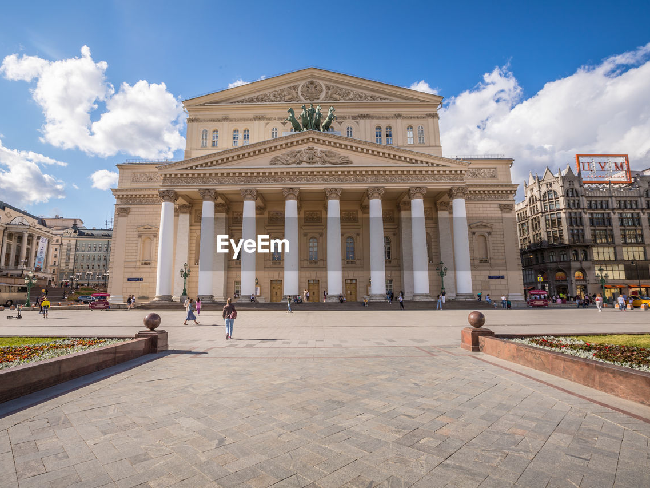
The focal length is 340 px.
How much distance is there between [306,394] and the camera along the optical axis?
19.5 feet

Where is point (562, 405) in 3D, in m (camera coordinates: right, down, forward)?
(3.73, 2.54, 5.59)

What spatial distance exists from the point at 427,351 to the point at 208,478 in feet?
27.4

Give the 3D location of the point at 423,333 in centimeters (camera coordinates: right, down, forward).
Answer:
(412, 379, 1474)

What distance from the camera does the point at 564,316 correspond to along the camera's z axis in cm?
2400

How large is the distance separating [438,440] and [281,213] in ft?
116

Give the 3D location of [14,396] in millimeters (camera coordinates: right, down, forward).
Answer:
(-5267, 2576, 5580)

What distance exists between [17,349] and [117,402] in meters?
4.74

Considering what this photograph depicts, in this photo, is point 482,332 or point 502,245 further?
point 502,245

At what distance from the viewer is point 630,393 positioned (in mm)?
5776

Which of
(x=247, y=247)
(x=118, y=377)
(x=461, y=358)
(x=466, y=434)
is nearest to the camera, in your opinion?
(x=466, y=434)

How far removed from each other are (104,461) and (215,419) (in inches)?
58.2

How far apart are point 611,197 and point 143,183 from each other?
78215mm

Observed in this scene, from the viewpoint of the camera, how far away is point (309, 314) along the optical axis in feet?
83.1

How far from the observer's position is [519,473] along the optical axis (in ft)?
11.2

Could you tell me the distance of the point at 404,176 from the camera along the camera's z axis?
33618mm

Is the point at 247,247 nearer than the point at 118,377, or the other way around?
the point at 118,377

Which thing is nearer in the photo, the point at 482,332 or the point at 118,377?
the point at 118,377

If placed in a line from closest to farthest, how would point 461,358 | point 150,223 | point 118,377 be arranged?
point 118,377 → point 461,358 → point 150,223

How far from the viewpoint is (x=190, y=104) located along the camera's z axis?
42.4 metres

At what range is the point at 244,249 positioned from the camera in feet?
102

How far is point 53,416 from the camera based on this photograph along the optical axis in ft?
15.8

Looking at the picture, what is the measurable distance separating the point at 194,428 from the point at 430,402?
361 centimetres
